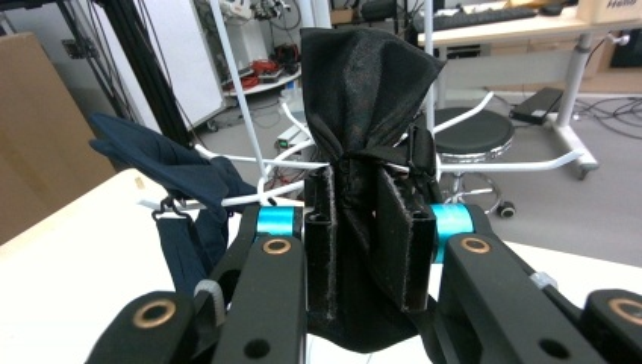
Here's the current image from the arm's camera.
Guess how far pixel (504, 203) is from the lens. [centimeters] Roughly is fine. 127 centimeters
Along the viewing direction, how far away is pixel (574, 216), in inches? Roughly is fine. 48 inches
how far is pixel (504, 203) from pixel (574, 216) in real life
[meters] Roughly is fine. 0.25 meters
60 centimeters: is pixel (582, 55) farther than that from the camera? yes
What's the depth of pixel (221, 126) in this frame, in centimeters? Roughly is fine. 254 centimeters
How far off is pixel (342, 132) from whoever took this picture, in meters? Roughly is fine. 0.10 meters
